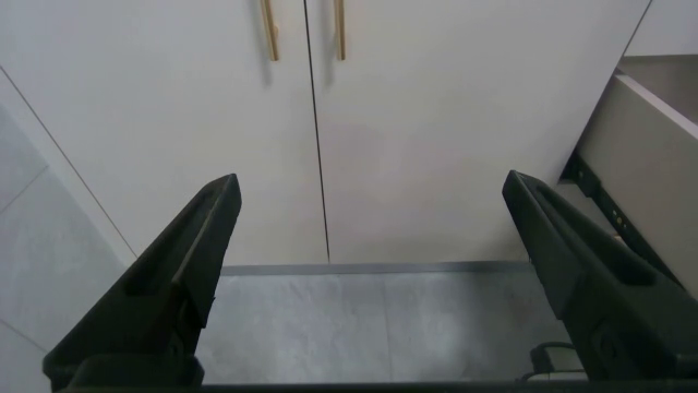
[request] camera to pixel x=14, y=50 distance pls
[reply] Its depth is about 0.429 m.
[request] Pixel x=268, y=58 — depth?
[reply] That's 0.451 m.
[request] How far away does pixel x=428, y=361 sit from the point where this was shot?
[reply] That's 0.745 m.
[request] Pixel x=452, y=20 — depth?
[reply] I'd estimate 0.423 m.
